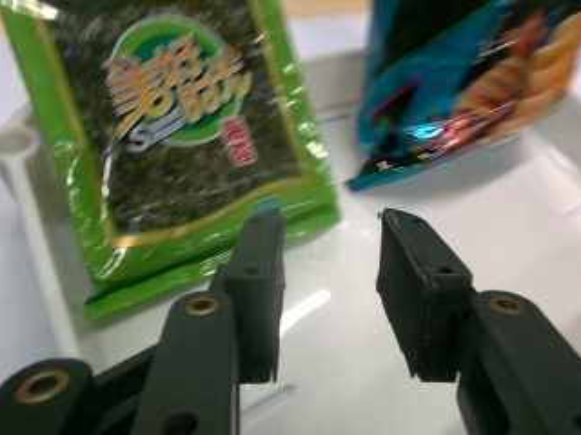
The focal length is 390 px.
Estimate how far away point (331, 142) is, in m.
0.228
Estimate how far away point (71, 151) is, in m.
0.134
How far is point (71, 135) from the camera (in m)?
0.135
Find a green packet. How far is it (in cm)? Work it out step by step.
Pixel: (164, 77)
Opposite edges: (53, 157), (303, 86)
Span in the image = √((303 - 53)² + (157 - 86)²) = 260 px
Real span ≈ 10.3 cm
Distance = focal length · real span / span in the image = 390 · 10.3 / 260 = 15.5 cm
